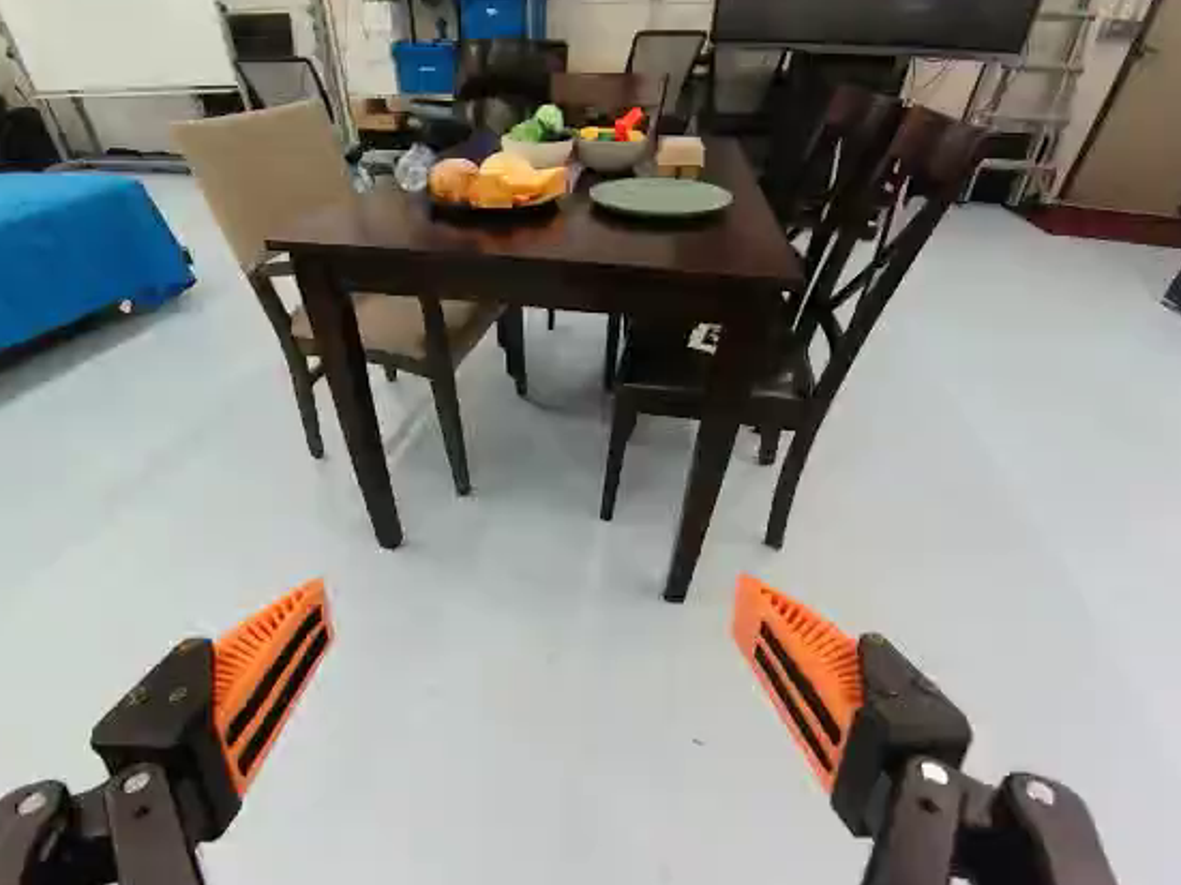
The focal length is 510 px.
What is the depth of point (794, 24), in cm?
282.3
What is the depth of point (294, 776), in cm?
84.8
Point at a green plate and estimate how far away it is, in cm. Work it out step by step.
Position in the image: (644, 198)
Opposite edges: (592, 198), (731, 198)
Size in pixels = 731 - 592 = 139 px
Physical size ≈ 24.8 cm
Distance from the camera = focal length × physical size / size in pixels = 510 × 24.8 / 139 = 91.0 cm
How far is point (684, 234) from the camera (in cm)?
77.5
